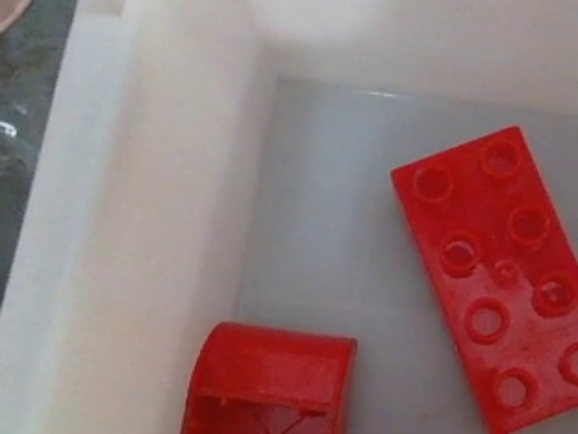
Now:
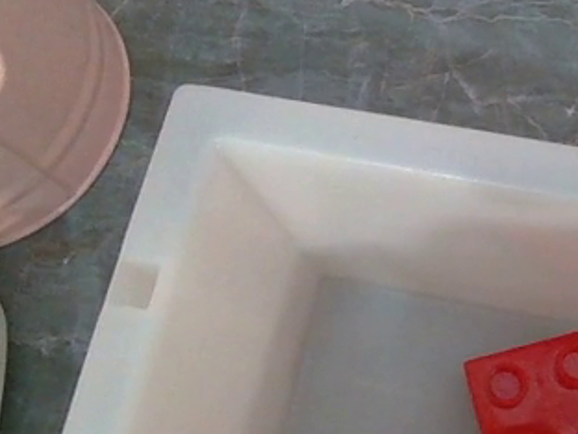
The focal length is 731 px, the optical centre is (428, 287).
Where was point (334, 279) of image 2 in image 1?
[292, 80]
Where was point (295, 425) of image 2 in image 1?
[262, 223]
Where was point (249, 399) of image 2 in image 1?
[217, 177]
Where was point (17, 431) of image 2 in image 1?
out of view
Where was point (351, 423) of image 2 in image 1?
[317, 217]
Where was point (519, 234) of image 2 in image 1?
out of view
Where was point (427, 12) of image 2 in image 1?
out of view
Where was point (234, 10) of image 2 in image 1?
out of view
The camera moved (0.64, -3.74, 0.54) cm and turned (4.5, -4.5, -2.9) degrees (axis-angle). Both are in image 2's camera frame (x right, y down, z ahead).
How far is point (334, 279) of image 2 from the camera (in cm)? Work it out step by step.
Match in image 1: (292, 80)
Lens distortion: small
Without the rotation = (292, 80) rotated by (-4.5, 4.5, 2.9) degrees = (362, 138)
Disparity in y = 138 - 279 = -141 px
Pixels from centre = 138 - 287 = -149 px
Depth = (focal length * move down - pixels from centre * move ahead) / disparity = (731 * (-3.74) - (-149) * 0.54) / (-141) = (-2733.94 - (-80.46)) / (-141) = -2653.48 / (-141) = 18.8 cm
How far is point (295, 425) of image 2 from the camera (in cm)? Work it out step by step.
Match in image 1: (262, 223)
Lens distortion: small
Without the rotation = (262, 223) rotated by (-4.5, 4.5, 2.9) degrees = (324, 274)
Disparity in y = 274 - 425 = -151 px
Pixels from centre = 274 - 287 = -13 px
Depth = (focal length * move down - pixels from centre * move ahead) / disparity = (731 * (-3.74) - (-13) * 0.54) / (-151) = (-2733.94 - (-7.02)) / (-151) = -2726.92 / (-151) = 18.1 cm
